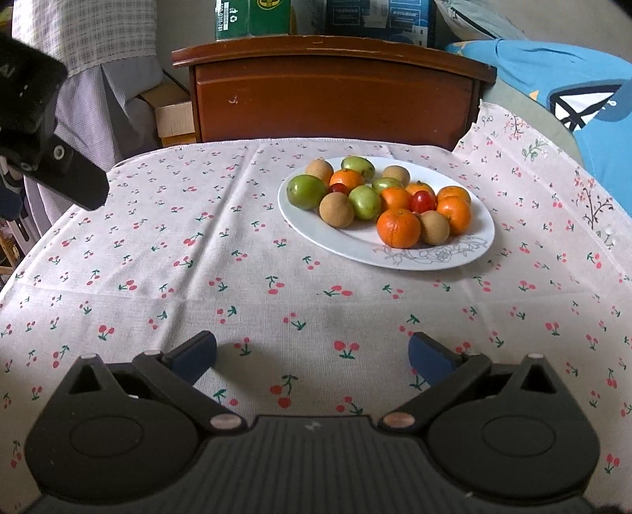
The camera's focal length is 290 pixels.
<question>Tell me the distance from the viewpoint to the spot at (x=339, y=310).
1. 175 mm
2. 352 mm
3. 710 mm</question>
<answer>1.</answer>
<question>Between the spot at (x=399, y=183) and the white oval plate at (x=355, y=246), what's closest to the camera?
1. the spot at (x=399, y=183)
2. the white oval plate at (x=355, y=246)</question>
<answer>2.</answer>
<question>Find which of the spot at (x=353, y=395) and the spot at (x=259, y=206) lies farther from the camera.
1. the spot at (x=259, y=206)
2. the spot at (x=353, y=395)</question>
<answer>1.</answer>
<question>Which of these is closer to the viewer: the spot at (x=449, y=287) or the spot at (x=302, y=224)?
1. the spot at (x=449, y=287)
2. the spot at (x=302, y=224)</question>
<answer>1.</answer>
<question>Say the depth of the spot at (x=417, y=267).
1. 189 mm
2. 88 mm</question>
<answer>1.</answer>
